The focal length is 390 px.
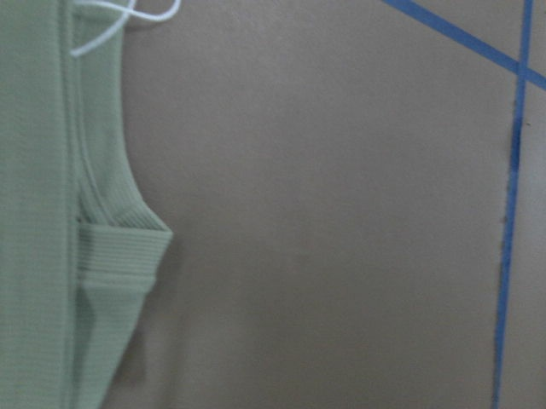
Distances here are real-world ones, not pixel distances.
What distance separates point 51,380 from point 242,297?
83mm

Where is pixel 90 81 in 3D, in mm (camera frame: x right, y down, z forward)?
(-76, -50, 163)

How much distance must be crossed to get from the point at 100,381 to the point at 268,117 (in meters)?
0.140

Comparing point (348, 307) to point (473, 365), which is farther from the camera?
point (473, 365)

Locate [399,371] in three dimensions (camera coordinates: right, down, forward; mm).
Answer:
(73, 98, 229)

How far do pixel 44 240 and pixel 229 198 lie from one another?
78 mm

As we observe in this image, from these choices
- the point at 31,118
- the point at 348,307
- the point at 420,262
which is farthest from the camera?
the point at 420,262

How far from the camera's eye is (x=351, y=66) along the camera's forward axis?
224 mm

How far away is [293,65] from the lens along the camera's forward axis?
0.207 m

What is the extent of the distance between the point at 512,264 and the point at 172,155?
0.803 feet

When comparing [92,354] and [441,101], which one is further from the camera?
[441,101]

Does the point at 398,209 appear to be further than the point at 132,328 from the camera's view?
Yes

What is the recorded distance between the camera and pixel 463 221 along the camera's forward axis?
0.848 feet

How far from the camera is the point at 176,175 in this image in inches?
7.02

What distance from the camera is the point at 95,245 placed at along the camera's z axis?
158 mm

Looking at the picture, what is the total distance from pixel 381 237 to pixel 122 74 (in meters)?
0.159

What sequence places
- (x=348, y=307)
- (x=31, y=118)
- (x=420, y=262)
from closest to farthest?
(x=31, y=118), (x=348, y=307), (x=420, y=262)

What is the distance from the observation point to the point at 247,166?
7.62 inches

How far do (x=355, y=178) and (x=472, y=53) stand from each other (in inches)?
5.30

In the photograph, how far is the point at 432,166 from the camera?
24.8 cm

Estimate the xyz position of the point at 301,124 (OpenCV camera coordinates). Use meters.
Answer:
(0.015, -0.041, 0.208)

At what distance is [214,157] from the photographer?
0.612 feet

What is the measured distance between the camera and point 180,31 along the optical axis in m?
0.182
